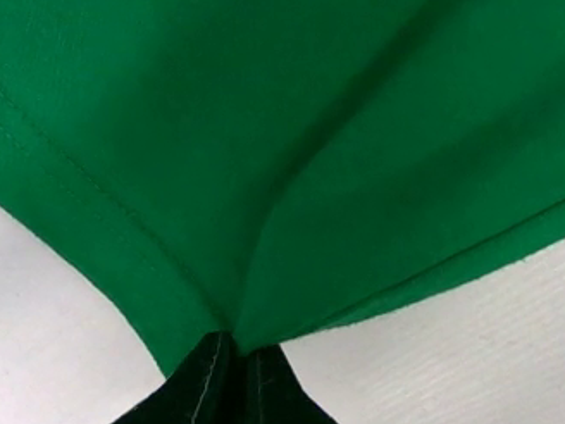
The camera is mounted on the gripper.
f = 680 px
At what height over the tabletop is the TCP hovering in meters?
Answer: 0.023 meters
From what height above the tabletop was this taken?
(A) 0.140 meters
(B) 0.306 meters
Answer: A
